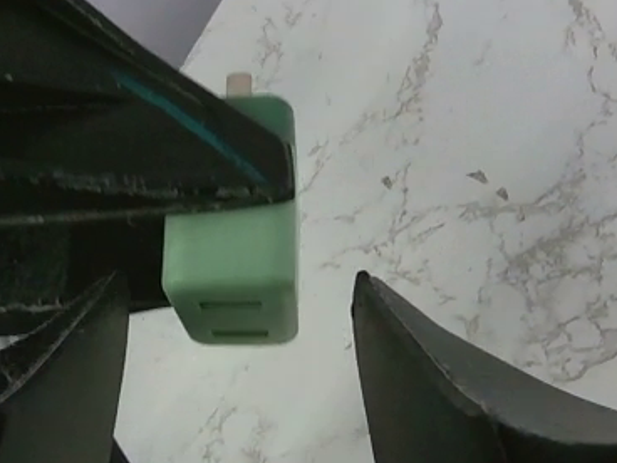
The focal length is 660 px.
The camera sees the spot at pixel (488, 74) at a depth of 42.3 cm.
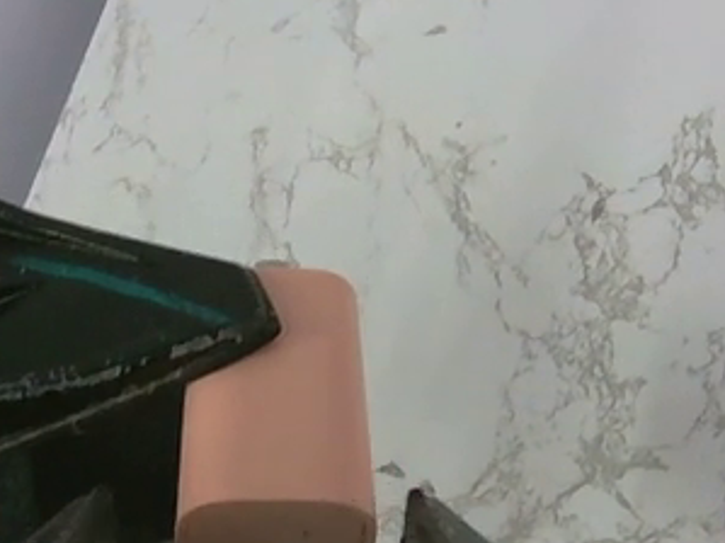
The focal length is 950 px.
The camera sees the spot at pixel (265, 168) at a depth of 52.9 cm.
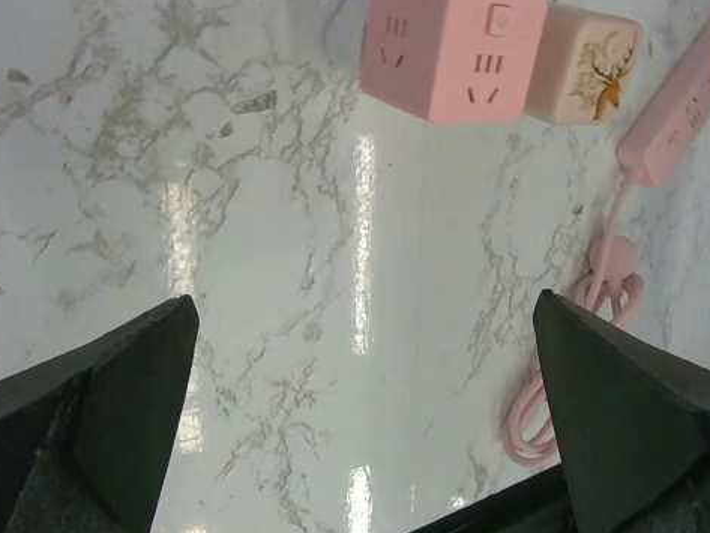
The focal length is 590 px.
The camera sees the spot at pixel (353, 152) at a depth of 33.8 cm.
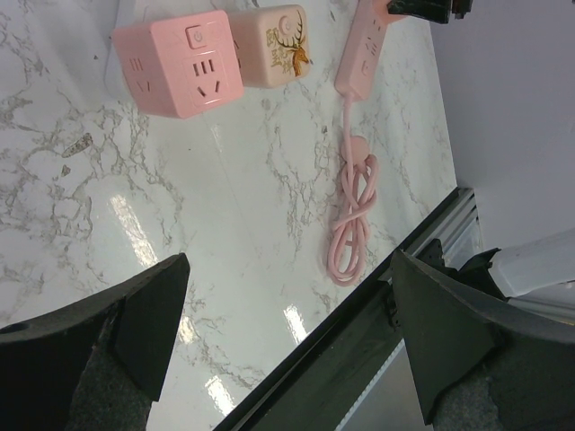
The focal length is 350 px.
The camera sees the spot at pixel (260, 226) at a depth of 38.9 cm.
